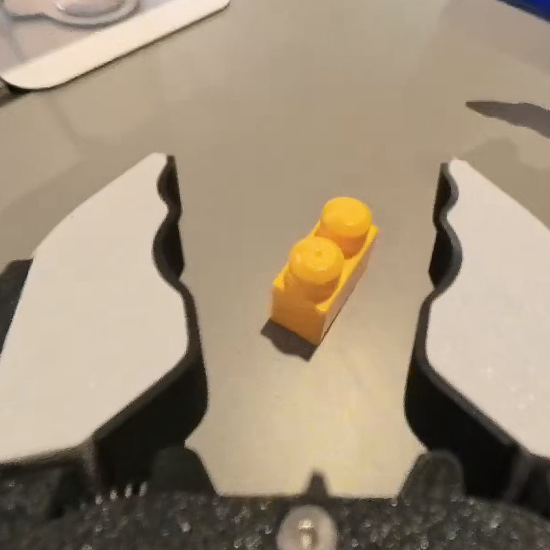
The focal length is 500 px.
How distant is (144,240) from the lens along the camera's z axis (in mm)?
96

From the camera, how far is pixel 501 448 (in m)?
0.065

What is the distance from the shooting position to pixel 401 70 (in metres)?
0.411

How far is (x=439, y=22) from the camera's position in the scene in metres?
0.456

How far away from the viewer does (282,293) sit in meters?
0.256
